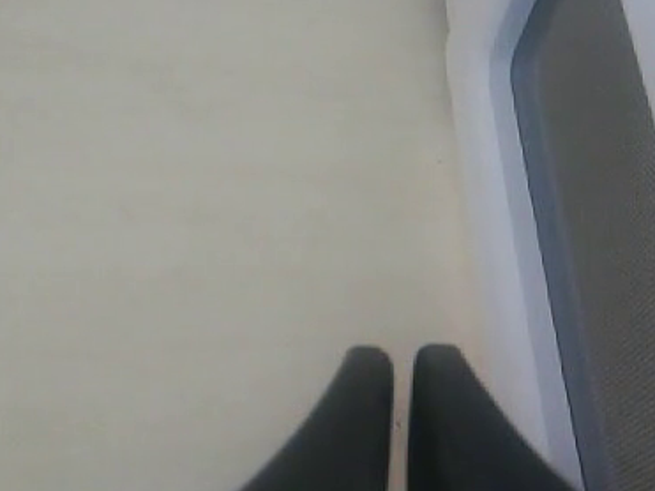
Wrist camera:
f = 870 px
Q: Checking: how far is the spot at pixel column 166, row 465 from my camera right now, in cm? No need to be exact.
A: 38 cm from the camera.
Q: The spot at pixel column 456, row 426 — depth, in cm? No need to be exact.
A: Maybe 9 cm.
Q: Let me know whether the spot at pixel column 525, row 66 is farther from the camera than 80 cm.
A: No
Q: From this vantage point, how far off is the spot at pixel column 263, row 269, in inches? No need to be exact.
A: Maybe 17 in.
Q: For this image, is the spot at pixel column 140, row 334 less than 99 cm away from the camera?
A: Yes
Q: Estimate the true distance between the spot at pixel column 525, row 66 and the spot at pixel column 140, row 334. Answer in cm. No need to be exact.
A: Around 21 cm, point to point.
